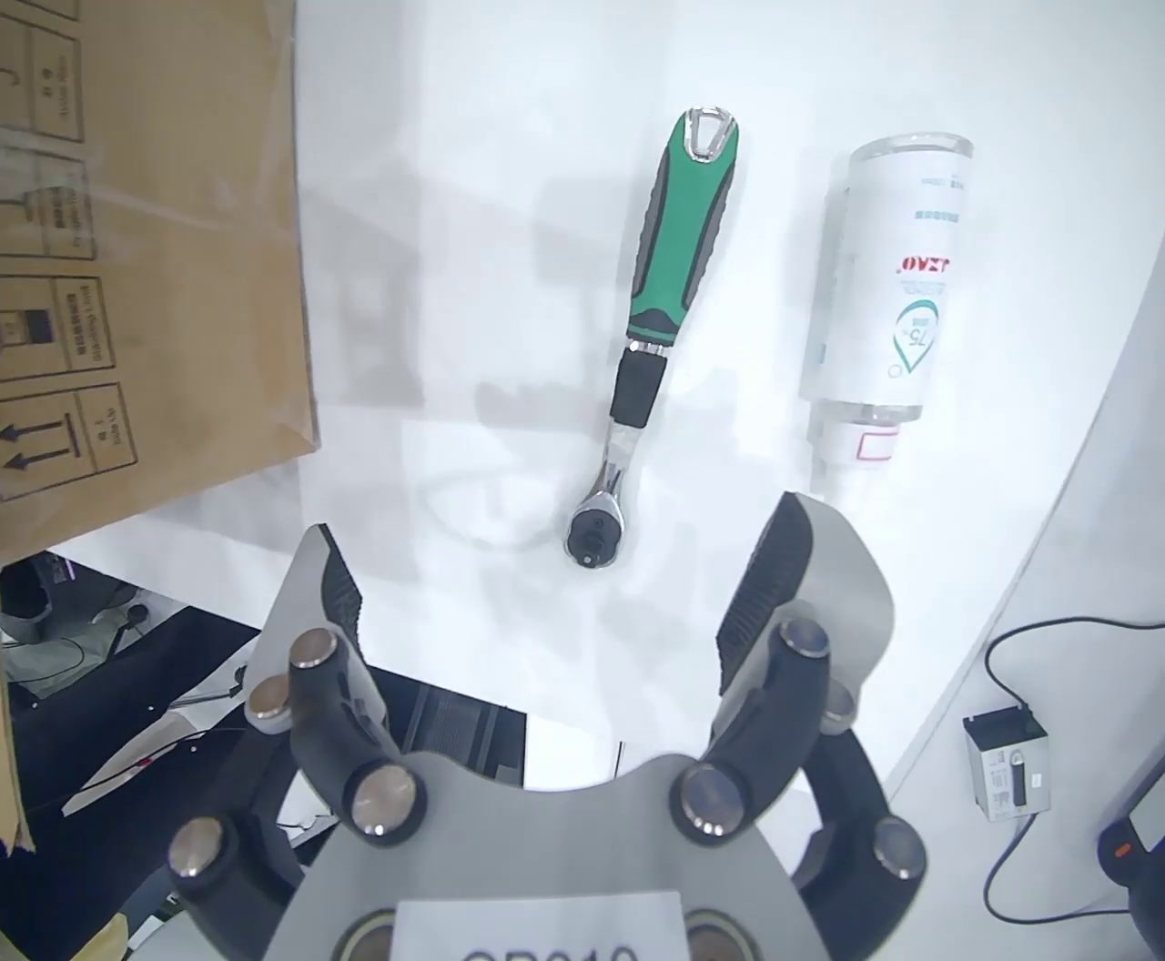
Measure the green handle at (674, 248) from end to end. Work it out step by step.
Physical size ≈ 9.1 cm
Edge pixels: (649, 341), (712, 109)
Apparent size = √((712 - 649)² + (341 - 109)²) = 240 px
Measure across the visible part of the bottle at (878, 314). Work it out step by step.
Physical size ≈ 4.0 cm
Edge pixels: (832, 307), (941, 325)
Apparent size = √((941 - 832)² + (325 - 307)²) = 110 px
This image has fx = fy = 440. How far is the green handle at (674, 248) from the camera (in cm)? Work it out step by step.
Distance = focal length × physical size / apparent size = 440 × 9.1 / 240 = 16.7 cm
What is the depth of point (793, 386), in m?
0.207
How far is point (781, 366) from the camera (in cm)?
20.5
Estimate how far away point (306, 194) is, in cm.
22.5
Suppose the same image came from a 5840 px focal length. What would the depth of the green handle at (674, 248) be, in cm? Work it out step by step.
Distance = focal length × physical size / apparent size = 5840 × 9.1 / 240 = 221.4 cm
